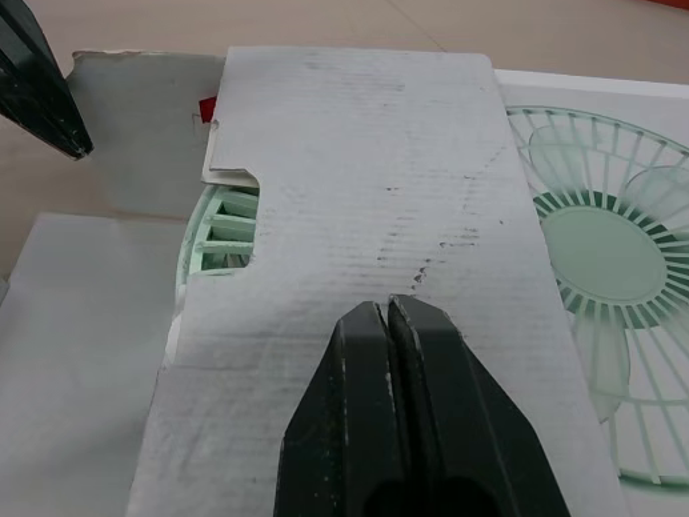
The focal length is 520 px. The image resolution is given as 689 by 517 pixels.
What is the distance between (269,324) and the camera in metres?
0.098

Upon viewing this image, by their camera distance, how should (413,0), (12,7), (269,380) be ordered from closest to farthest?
1. (269,380)
2. (12,7)
3. (413,0)

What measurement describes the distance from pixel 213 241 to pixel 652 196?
106mm

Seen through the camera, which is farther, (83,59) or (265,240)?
(83,59)

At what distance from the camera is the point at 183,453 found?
0.271 feet

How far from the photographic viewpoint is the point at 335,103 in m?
0.139

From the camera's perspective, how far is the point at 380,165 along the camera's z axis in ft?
0.413

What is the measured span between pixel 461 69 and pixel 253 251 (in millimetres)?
85

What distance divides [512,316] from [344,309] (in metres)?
0.033

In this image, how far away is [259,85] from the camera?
14.1 centimetres

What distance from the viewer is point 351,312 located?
94 millimetres

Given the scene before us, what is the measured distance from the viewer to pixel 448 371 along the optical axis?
0.070 metres

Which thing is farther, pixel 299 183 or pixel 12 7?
pixel 12 7

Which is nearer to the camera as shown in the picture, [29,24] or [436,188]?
[436,188]

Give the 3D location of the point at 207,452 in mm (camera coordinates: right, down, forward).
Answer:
(-22, 31, 83)

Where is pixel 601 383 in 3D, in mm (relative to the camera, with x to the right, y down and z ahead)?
(47, 23, 95)

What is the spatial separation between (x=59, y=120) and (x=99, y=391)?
9.2cm

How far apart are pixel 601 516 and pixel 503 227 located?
6.0 centimetres

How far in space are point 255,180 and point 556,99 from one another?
0.290 feet

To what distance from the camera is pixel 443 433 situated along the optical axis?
0.199 feet

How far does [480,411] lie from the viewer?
65 millimetres

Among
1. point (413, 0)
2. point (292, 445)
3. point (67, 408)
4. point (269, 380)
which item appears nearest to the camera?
point (292, 445)

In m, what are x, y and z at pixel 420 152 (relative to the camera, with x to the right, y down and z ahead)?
(0.019, -0.026, 0.129)
